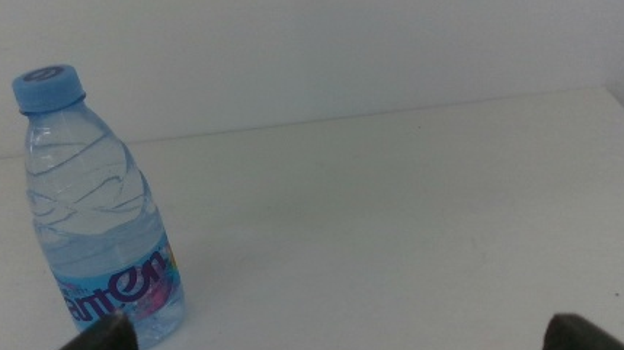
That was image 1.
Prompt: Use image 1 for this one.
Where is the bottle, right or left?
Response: left

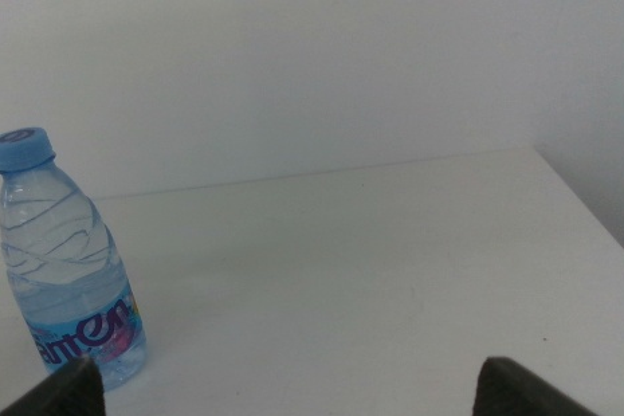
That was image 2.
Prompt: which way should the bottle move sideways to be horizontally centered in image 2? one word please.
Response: right

